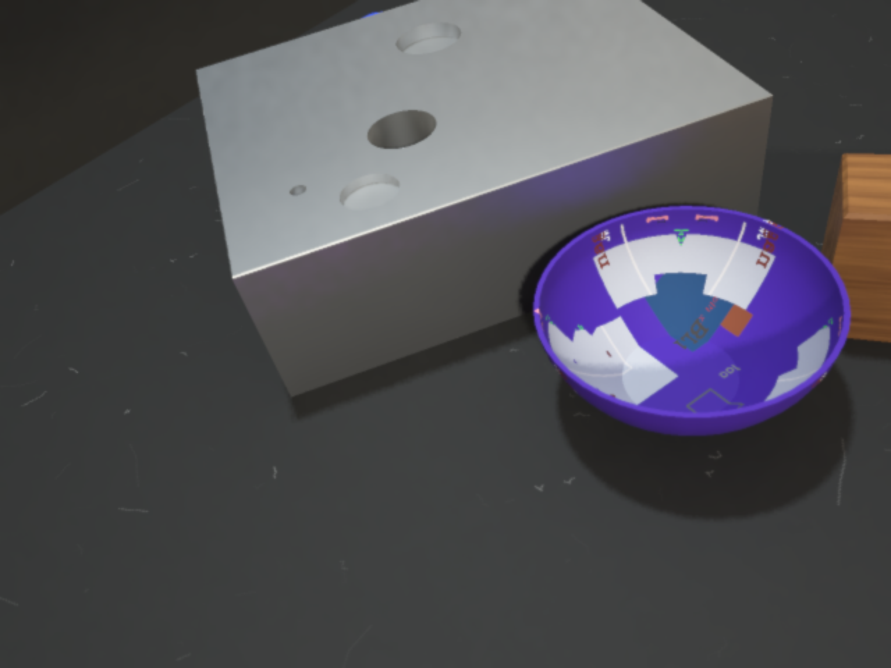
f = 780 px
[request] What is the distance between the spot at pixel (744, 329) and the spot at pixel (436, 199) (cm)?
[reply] 12
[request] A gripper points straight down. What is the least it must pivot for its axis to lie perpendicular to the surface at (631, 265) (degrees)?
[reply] 56
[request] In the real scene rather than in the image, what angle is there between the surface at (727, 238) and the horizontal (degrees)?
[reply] 68
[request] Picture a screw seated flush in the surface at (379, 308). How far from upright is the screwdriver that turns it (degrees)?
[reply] 90
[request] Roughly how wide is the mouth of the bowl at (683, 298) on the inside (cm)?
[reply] 9
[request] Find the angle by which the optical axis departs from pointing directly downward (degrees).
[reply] 45
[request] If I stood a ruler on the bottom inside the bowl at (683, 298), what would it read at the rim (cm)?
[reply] 4
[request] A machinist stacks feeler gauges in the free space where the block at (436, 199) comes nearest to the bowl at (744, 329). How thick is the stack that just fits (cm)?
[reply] 1
